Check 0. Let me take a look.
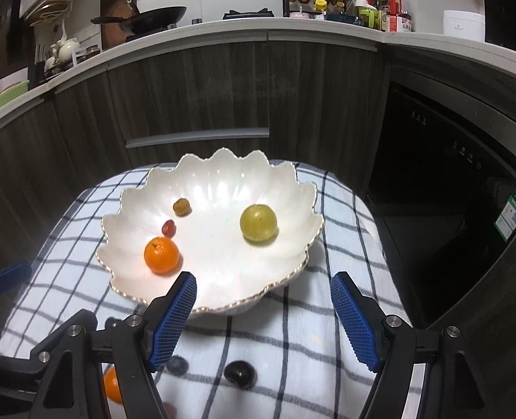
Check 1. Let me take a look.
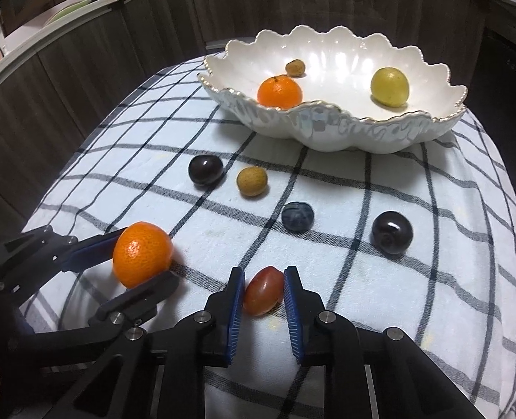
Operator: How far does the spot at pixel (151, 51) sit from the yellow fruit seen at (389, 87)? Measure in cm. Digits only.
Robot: 102.9
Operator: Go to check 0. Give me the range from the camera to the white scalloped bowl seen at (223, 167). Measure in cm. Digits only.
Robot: 37.5
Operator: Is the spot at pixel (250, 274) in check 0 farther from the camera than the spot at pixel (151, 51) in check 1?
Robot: No.
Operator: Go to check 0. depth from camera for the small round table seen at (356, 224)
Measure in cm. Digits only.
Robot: 31.1
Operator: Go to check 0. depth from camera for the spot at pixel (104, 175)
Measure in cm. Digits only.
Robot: 90.3
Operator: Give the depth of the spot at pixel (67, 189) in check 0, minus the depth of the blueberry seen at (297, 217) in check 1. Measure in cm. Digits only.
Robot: 68.2
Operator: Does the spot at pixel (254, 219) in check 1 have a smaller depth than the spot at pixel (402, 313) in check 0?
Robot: Yes.
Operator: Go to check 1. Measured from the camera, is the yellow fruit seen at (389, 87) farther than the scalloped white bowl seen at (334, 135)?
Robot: Yes.
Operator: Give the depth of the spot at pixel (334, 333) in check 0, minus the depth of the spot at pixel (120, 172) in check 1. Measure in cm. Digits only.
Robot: -3.0
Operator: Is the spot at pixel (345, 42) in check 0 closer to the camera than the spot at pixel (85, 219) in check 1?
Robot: No.
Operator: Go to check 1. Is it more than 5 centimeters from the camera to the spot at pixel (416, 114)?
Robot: Yes.
